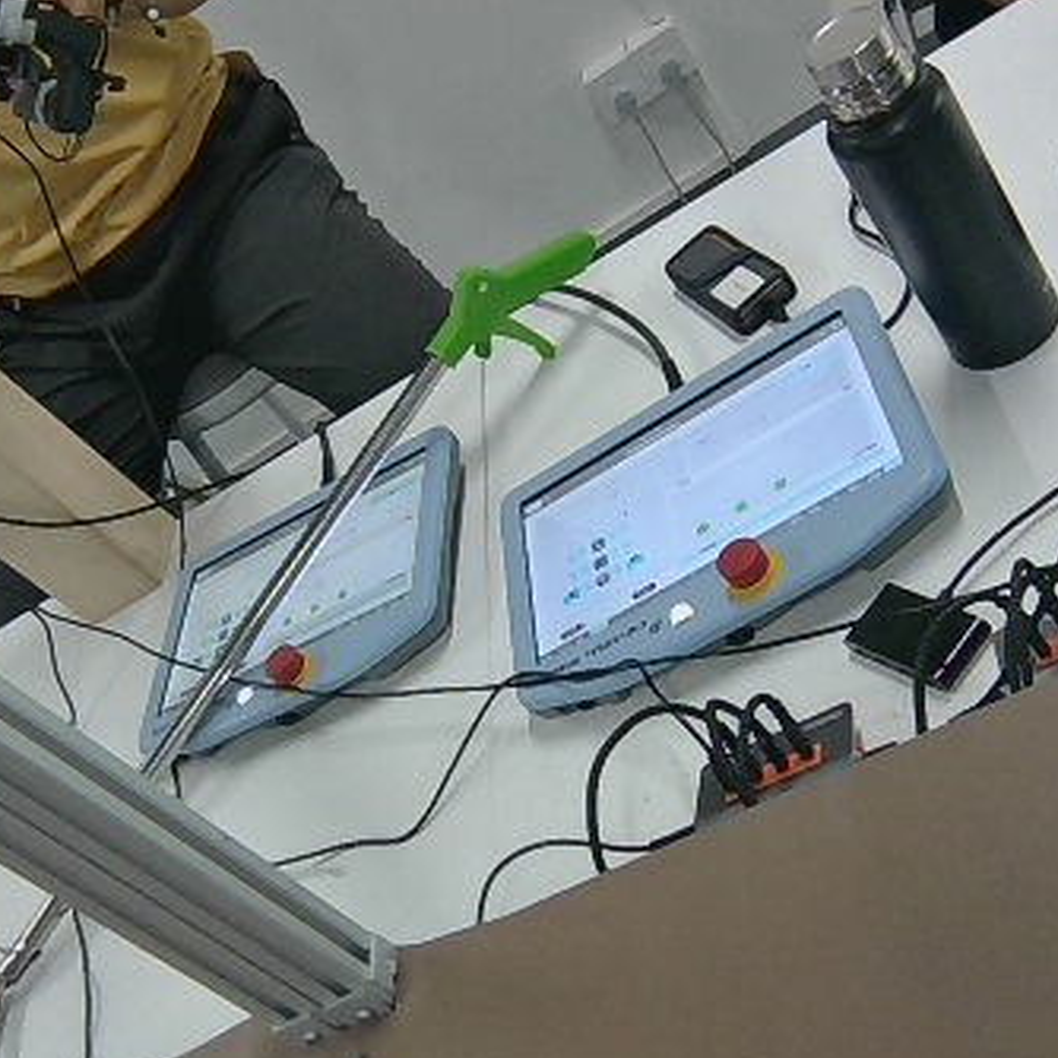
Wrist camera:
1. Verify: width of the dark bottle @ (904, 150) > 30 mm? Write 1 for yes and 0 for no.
1
